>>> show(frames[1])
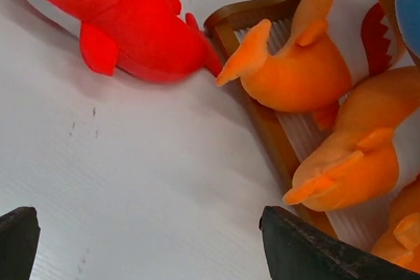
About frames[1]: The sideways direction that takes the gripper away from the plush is left.
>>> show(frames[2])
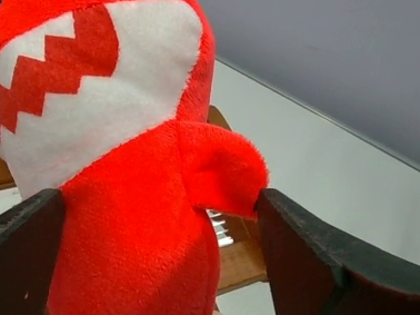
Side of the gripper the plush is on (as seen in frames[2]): left
